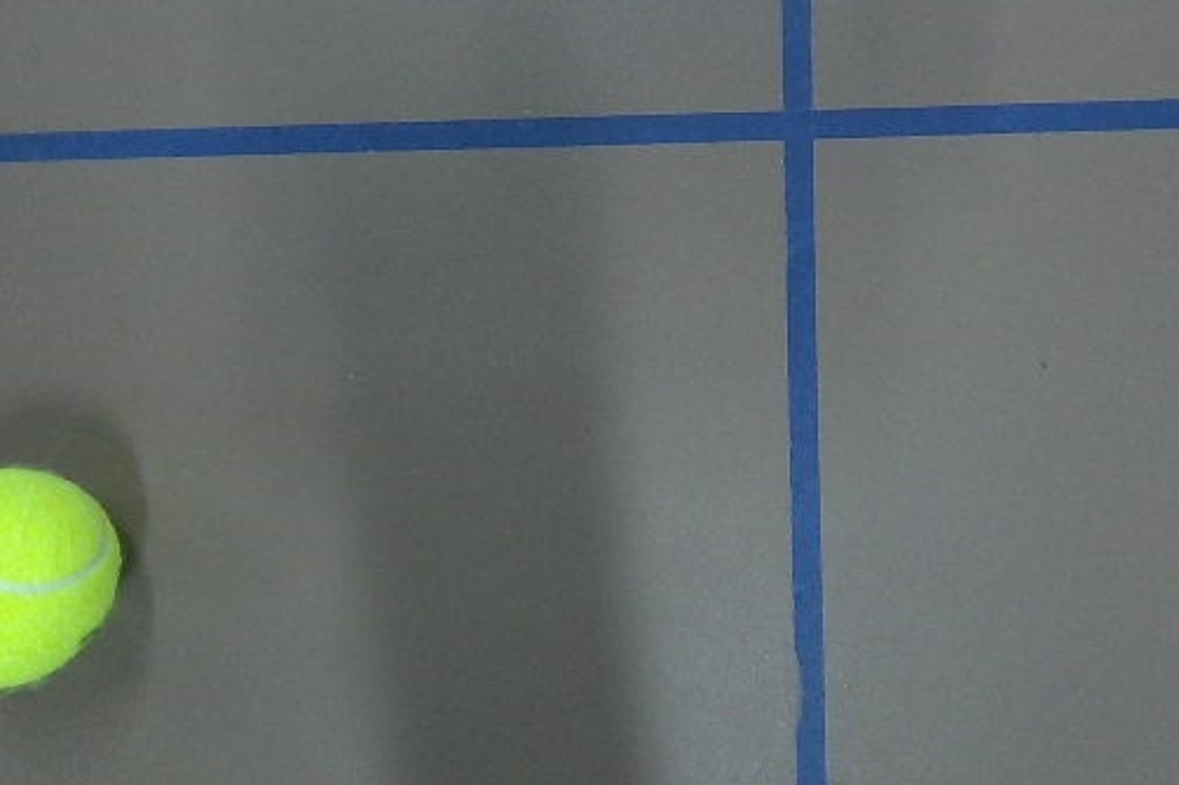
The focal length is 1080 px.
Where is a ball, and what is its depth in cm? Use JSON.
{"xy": [22, 547], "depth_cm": 32.6}
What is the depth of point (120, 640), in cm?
38.2
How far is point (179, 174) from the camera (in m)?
0.381
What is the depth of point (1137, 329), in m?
0.369
